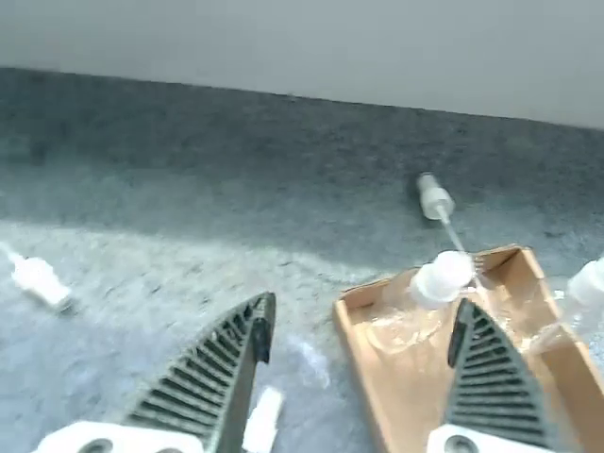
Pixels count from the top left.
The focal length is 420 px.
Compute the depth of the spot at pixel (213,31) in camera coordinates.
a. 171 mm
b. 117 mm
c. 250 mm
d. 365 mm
d
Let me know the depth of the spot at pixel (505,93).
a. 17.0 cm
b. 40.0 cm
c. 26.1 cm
b
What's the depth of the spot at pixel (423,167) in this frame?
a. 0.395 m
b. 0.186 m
a
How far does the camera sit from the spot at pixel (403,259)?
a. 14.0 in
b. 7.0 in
a
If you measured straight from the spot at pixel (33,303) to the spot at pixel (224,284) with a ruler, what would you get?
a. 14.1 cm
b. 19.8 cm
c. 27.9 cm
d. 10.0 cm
a
